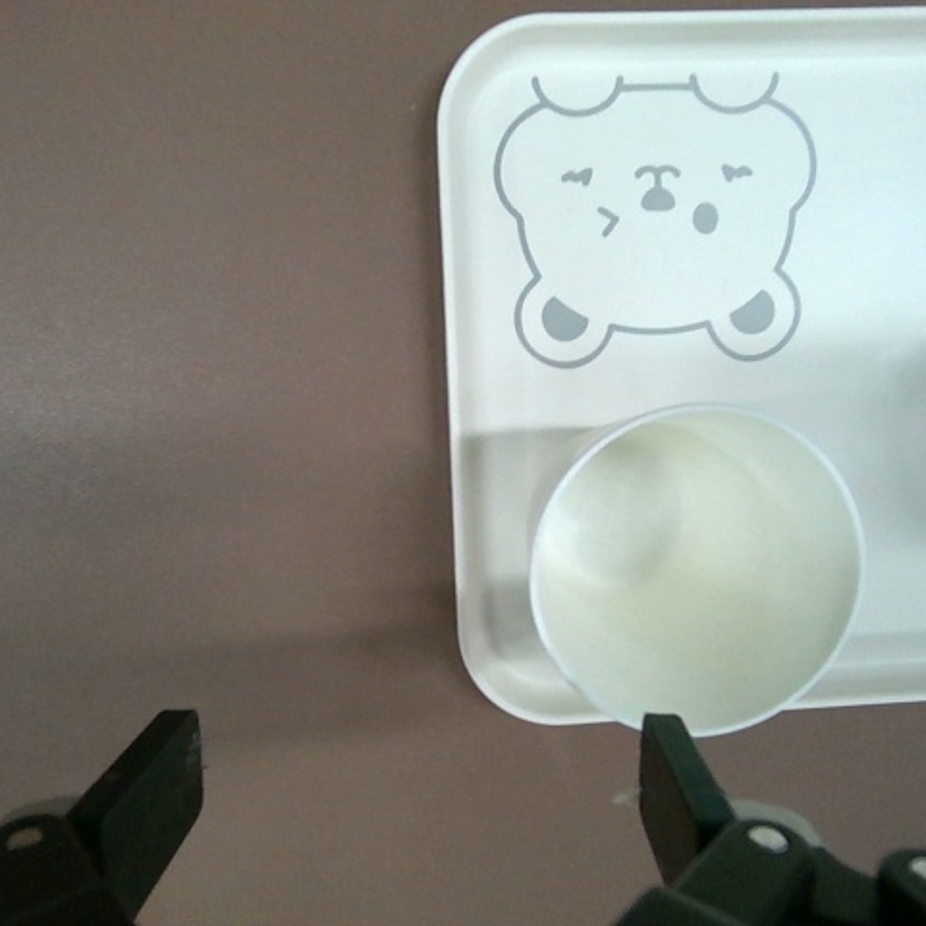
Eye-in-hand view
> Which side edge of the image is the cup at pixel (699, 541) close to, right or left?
right
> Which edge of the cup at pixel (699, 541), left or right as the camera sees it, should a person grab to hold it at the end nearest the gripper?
left
